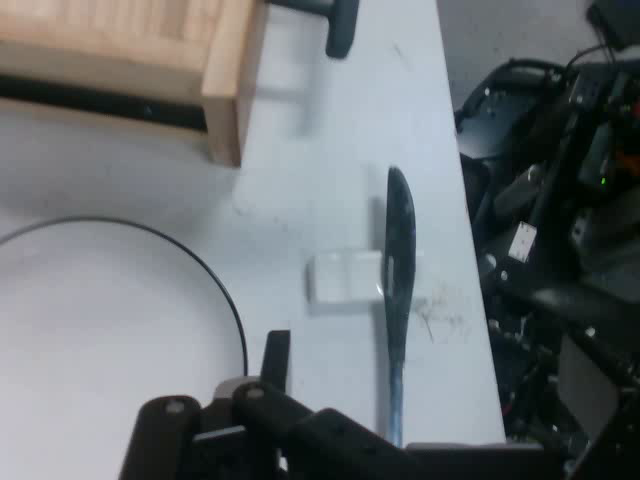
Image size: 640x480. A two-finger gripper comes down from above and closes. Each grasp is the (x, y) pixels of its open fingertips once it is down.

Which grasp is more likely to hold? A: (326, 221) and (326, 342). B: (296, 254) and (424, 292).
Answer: A

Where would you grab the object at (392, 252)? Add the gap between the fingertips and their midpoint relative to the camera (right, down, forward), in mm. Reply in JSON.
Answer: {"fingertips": [[341, 221], [355, 340]], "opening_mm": 76, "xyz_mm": [17, 25, 376]}

